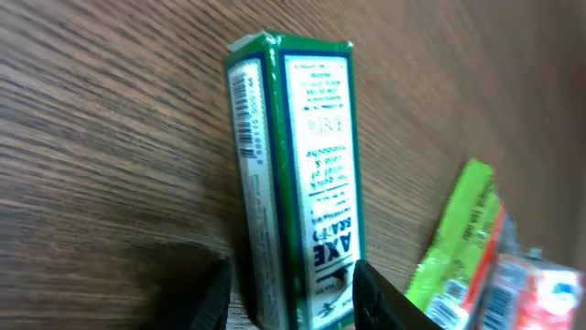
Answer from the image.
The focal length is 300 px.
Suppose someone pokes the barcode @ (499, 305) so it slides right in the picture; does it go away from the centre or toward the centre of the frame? away from the centre
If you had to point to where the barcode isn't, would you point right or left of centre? left
